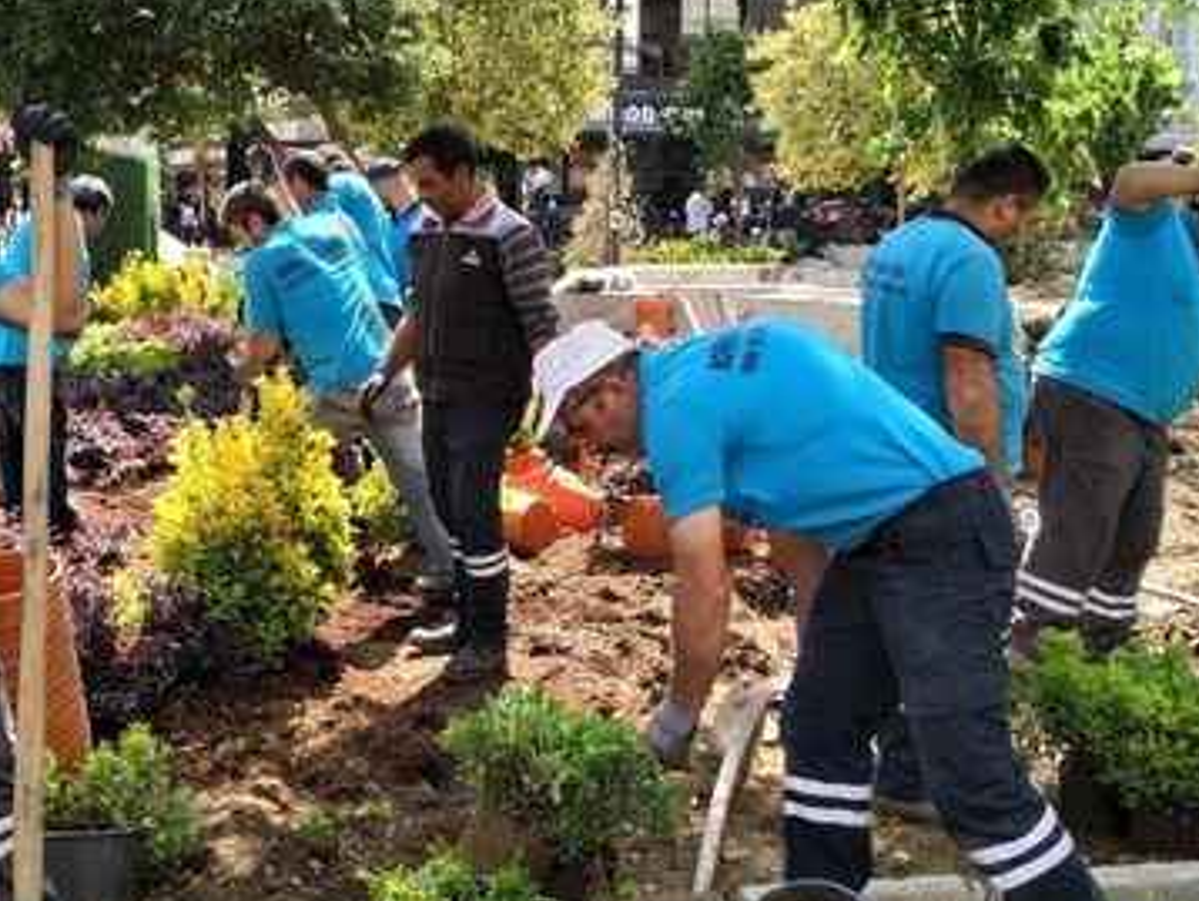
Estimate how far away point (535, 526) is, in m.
7.816
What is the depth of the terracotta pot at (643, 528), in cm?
751.4
